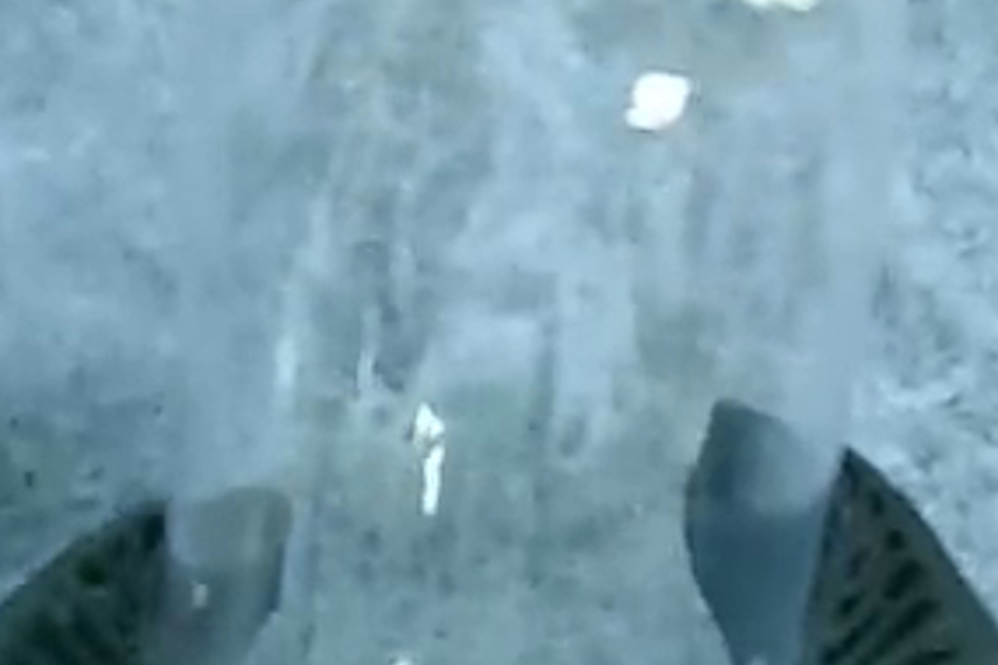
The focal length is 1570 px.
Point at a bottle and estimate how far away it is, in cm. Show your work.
Pixel: (537, 159)
Opposite edges: (184, 198), (870, 268)
Span in pixels = sqrt((870 - 184)^2 + (268 - 198)^2) = 690 px
Actual span ≈ 6.2 cm
Depth = focal length * actual span / span in pixels = 1570 * 6.2 / 690 = 14.1 cm
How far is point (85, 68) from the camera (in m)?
0.137
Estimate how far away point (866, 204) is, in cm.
14.7
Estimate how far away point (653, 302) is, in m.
0.140
